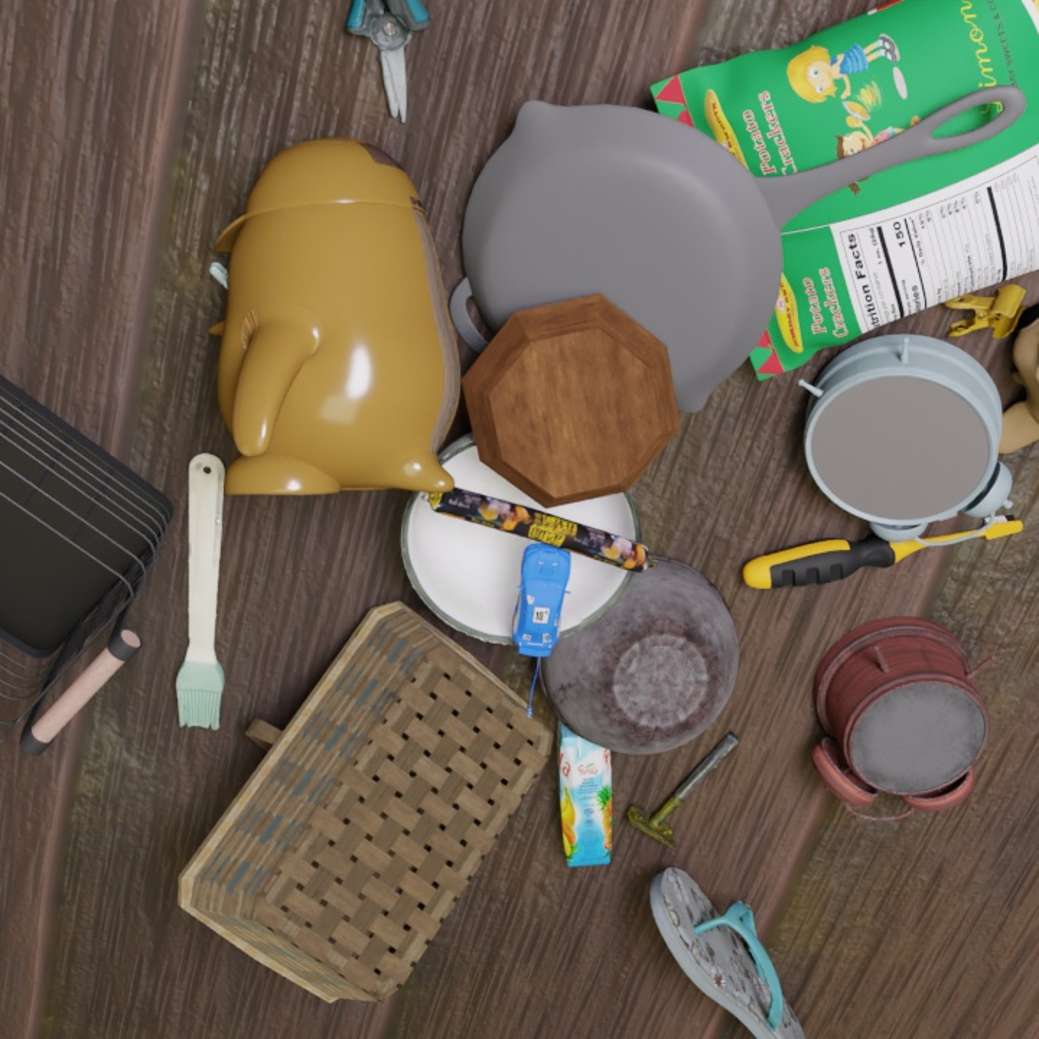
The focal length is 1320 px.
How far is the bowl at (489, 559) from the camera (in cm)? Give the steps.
Opposite edges: (404, 513), (617, 593)
True span across the line of sight ≈ 15.0 cm
Span in the image = √((617 - 404)² + (593 - 513)²) = 228 px
Depth = focal length · true span / span in the image = 1320 · 15.0 / 228 = 86.8 cm
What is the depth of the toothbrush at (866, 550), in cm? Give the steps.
Opposite edges: (741, 579), (1023, 521)
True span across the line of sight ≈ 20.0 cm
Span in the image = √((1023 - 741)² + (579 - 521)²) = 288 px
Depth = focal length · true span / span in the image = 1320 · 20.0 / 288 = 91.7 cm
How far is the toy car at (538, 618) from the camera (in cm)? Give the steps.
Opposite edges: (556, 546), (528, 714)
True span across the line of sight ≈ 10.7 cm
Span in the image = √((556 - 528)² + (714 - 546)²) = 170 px
Depth = focal length · true span / span in the image = 1320 · 10.7 / 170 = 83.1 cm
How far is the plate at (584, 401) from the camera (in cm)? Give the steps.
Opposite edges: (469, 423), (673, 382)
True span across the line of sight ≈ 12.4 cm
Span in the image = √((673 - 469)² + (423 - 382)²) = 208 px
Depth = focal length · true span / span in the image = 1320 · 12.4 / 208 = 78.7 cm
